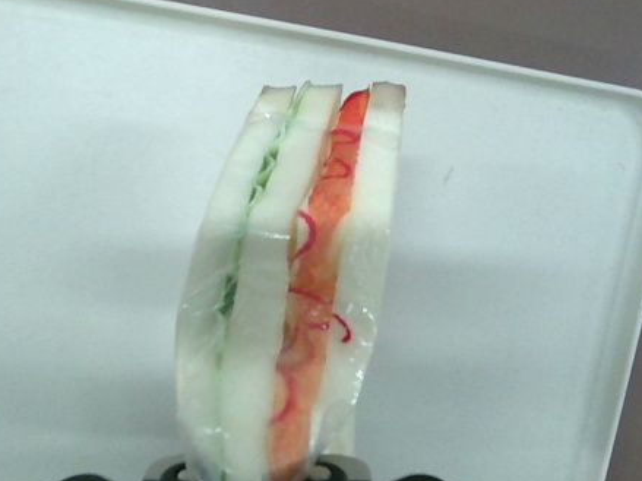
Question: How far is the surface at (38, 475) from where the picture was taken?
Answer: Roughly 278 millimetres

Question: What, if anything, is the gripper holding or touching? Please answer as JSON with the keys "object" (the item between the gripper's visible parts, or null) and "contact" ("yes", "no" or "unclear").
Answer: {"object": "sandwich", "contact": "unclear"}

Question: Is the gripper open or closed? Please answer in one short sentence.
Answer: The gripper is not fully closed, as its visible parts are apart.

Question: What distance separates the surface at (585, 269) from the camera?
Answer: Roughly 308 millimetres

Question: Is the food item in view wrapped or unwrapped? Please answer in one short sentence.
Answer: The food item is wrapped in clear film.

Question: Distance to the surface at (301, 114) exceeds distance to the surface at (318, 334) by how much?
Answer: Roughly 26 millimetres

